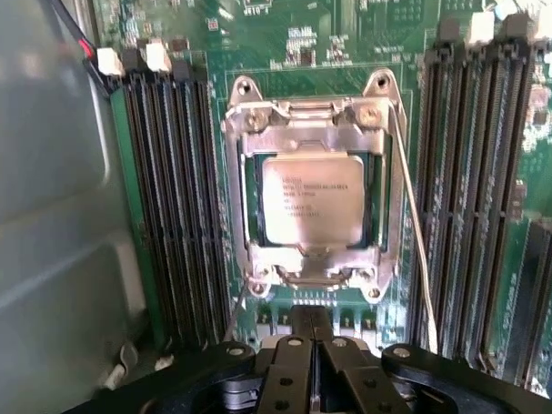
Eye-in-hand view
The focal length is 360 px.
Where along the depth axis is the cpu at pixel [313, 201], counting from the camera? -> Roughly 152 millimeters from the viewpoint.
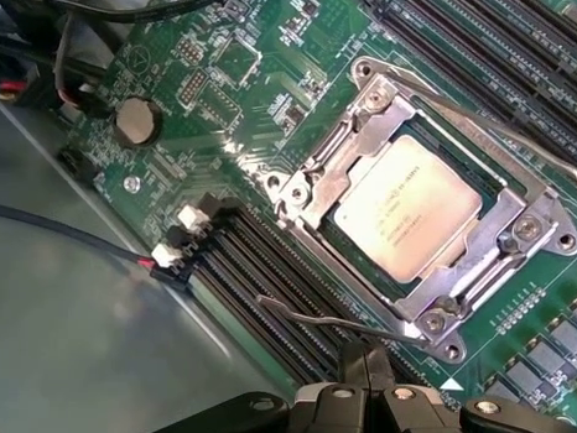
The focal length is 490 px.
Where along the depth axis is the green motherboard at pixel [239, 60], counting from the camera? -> Roughly 201 millimeters from the viewpoint.
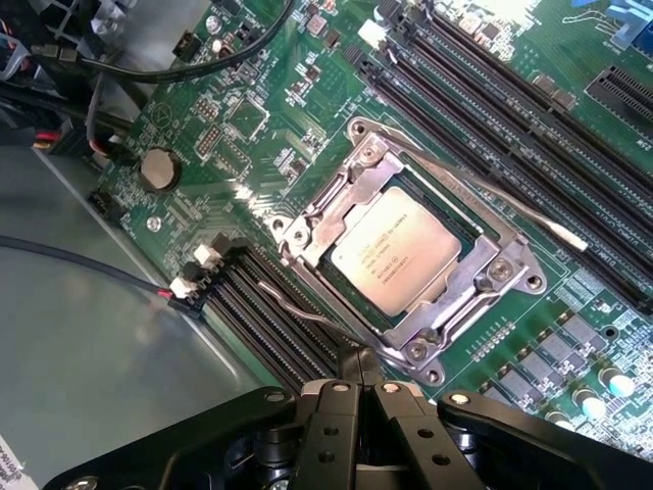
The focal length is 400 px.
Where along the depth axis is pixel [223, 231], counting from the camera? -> Roughly 195 millimeters from the viewpoint.
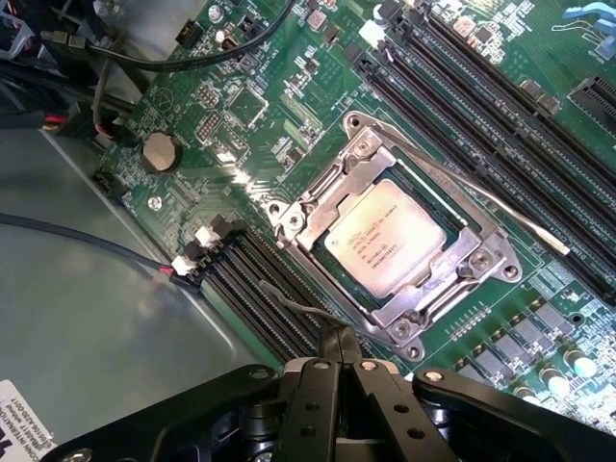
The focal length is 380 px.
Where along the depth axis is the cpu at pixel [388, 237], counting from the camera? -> Roughly 165 millimeters from the viewpoint.
